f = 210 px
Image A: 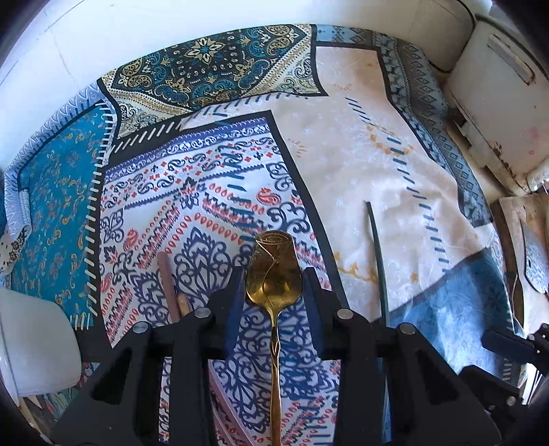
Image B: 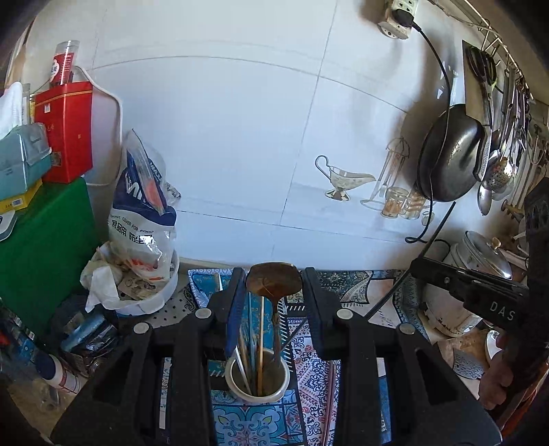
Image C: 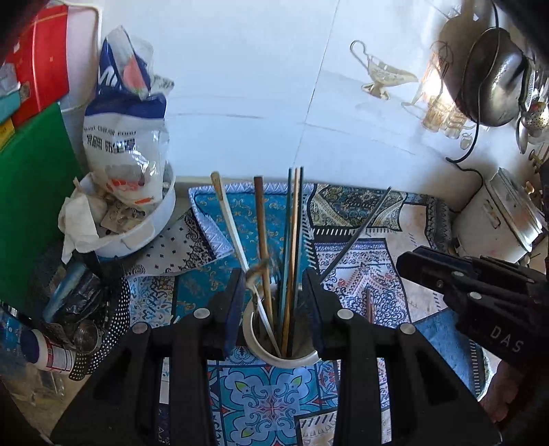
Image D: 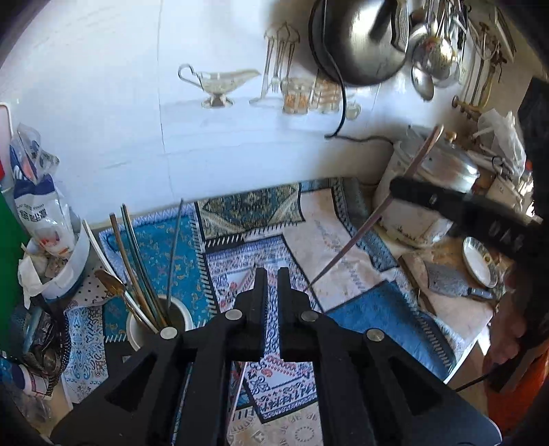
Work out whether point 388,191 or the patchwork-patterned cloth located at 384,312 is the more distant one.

Point 388,191.

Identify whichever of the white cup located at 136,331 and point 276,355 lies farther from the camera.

Point 276,355.

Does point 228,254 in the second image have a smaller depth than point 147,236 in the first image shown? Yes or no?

No.

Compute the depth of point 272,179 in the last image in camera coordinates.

46.5 centimeters.

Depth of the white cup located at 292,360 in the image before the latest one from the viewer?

17.0 centimeters.

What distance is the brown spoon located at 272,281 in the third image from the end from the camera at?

11.8 centimeters.

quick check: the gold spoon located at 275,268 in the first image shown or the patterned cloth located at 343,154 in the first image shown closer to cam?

The gold spoon.

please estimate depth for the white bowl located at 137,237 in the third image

21.6 centimeters.

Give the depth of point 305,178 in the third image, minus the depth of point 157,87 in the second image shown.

13.2 centimeters.

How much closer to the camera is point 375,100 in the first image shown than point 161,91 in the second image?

6.1 centimeters.

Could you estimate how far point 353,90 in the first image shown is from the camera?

20.9 centimeters.

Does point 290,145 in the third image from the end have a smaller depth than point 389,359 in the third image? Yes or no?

No.

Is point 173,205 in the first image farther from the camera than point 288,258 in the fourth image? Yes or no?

No.

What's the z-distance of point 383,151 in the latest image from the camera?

52.3 centimeters.

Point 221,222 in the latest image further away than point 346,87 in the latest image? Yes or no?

Yes.

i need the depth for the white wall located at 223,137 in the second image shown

32.7 centimeters.

